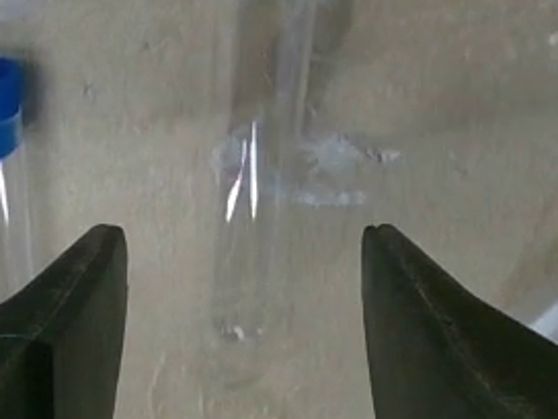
| larger camera distance point (78, 315) or point (136, 185) | Point (136, 185) |
| point (343, 132) depth | 6.6 in |
| point (17, 372) depth estimate | 3.4 in |
| point (138, 335) camera depth | 7.8 in |
| point (31, 321) camera distance | 4.0 in |
| point (419, 389) distance to camera | 3.9 in |
| dist point (419, 389) to point (78, 315) | 1.6 in |
